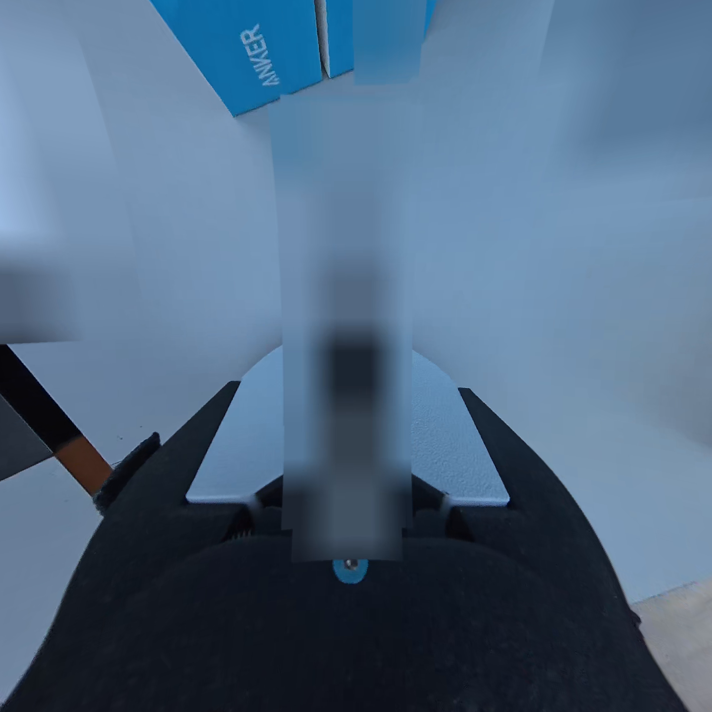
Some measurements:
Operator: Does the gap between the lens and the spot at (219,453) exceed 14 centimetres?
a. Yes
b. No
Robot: b
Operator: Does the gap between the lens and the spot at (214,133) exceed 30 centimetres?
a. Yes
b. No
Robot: b
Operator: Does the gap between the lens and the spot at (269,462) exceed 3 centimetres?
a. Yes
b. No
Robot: a
